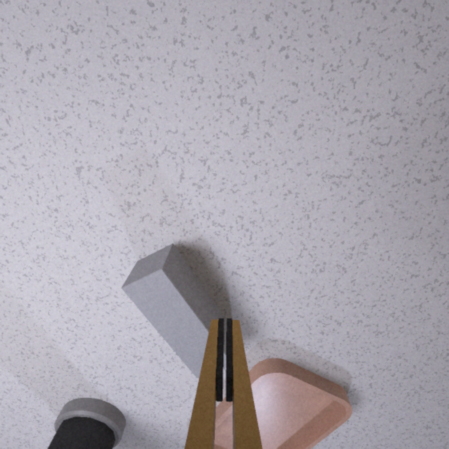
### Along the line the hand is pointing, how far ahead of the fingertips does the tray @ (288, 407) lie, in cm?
Approx. 15 centimeters.

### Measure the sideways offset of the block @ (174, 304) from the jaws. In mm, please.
Left 46 millimeters.

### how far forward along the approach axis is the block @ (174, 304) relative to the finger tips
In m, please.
Approx. 0.11 meters.

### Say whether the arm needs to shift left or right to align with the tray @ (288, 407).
Right.

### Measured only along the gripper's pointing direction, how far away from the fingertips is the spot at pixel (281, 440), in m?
Approx. 0.14 meters.

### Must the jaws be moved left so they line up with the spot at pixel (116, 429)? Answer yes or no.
Yes.

